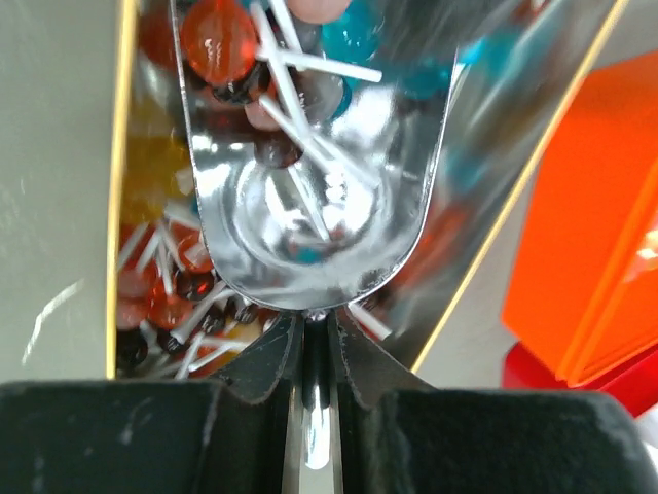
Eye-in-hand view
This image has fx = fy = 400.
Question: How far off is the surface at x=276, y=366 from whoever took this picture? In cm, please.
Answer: 8.4 centimetres

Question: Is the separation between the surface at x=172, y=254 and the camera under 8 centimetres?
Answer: No

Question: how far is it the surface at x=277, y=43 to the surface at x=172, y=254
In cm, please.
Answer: 7.9 centimetres

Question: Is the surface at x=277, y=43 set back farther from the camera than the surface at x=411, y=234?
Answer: No

